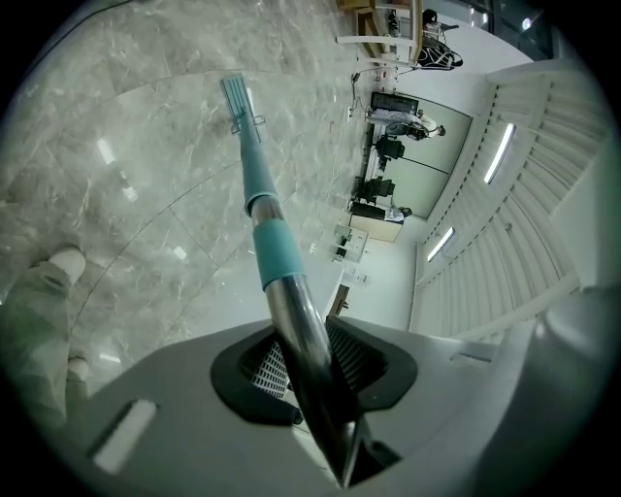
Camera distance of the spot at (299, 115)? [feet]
2.7

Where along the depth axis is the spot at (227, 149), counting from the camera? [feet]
1.7

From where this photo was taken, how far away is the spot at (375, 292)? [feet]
13.2

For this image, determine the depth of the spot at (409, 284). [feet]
13.4

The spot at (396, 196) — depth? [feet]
14.5

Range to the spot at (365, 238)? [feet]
16.4

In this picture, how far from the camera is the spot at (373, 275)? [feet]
14.4

